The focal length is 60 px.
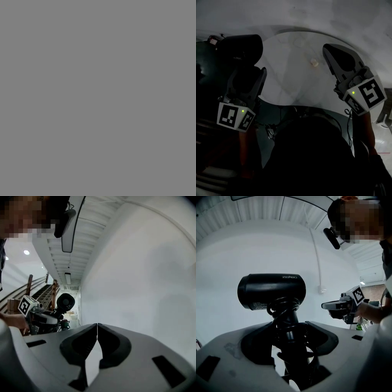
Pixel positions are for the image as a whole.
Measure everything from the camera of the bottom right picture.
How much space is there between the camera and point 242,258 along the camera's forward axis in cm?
38.0

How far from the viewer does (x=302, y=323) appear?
9.5 centimetres

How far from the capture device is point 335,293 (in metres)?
0.697

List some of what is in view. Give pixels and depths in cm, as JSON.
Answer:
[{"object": "hair dryer", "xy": [271, 290], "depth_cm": 9.8}]

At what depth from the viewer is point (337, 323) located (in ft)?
2.320

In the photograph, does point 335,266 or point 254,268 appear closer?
point 254,268

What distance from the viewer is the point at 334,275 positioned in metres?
0.707

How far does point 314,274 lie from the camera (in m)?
0.601

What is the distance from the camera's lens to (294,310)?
0.345ft

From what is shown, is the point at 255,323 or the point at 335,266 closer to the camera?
the point at 255,323

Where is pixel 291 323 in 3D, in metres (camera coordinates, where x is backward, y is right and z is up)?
(-0.090, -0.004, -0.050)

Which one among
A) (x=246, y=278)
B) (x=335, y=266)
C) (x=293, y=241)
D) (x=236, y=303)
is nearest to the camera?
(x=246, y=278)

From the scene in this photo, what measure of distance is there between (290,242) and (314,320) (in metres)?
0.918

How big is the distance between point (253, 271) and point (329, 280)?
83.4cm

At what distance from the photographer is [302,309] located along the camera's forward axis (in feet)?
1.767

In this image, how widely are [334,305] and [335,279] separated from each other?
677 millimetres

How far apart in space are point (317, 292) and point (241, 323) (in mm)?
808

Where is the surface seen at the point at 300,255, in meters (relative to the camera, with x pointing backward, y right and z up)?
(-0.564, 0.079, 0.415)
